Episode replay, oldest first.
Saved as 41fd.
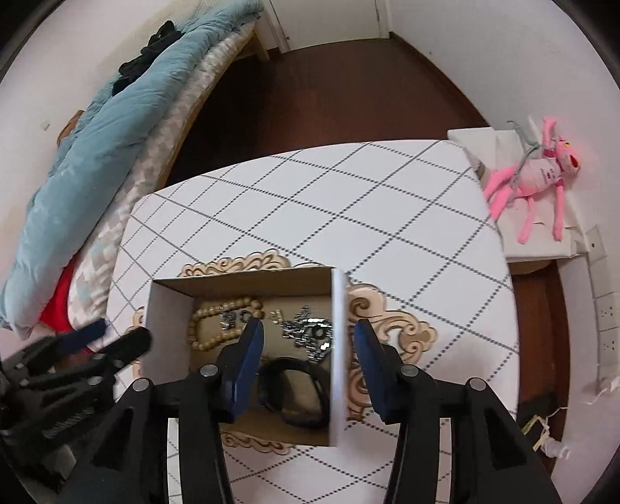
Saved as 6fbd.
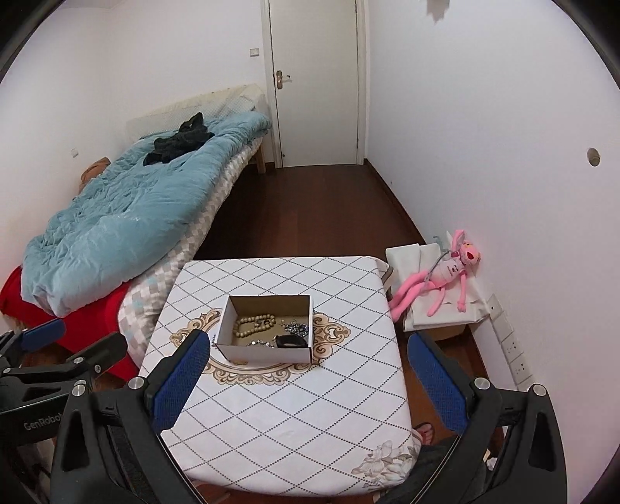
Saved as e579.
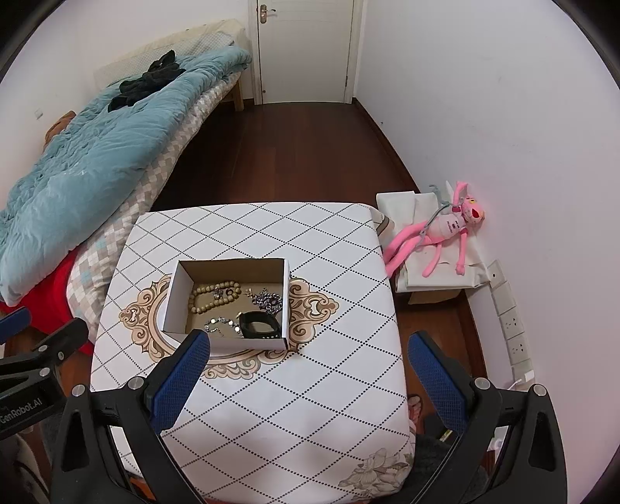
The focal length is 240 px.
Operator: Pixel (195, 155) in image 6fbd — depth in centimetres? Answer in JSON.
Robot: {"value_cm": 106.7}
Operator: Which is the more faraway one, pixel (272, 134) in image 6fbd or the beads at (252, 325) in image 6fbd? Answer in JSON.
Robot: {"value": "pixel (272, 134) in image 6fbd"}
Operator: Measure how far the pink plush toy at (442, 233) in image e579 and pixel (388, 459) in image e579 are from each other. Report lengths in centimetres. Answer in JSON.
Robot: {"value_cm": 72.6}
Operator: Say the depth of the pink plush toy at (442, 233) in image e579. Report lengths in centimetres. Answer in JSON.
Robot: {"value_cm": 74.4}
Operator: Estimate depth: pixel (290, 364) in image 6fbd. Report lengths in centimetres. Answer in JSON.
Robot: {"value_cm": 44.4}
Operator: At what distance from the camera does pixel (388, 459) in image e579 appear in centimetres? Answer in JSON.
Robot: {"value_cm": 25.0}
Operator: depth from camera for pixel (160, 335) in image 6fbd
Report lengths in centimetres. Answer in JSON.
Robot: {"value_cm": 48.5}
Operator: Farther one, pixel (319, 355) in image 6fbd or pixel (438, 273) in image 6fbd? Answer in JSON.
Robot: {"value": "pixel (438, 273) in image 6fbd"}
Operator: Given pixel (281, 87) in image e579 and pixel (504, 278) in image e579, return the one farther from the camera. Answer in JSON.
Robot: {"value": "pixel (281, 87) in image e579"}
